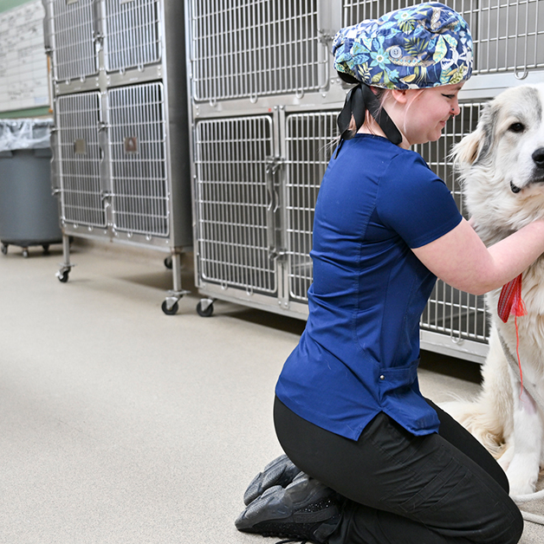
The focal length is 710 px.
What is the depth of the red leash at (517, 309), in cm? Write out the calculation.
Edge pixels: (510, 281), (523, 386)
Actual size ≈ 26.0 cm
Apparent size = √((523 - 510)² + (386 - 281)²) = 106 px
Depth = focal length · actual size / apparent size = 710 · 26.0 / 106 = 174.2 cm
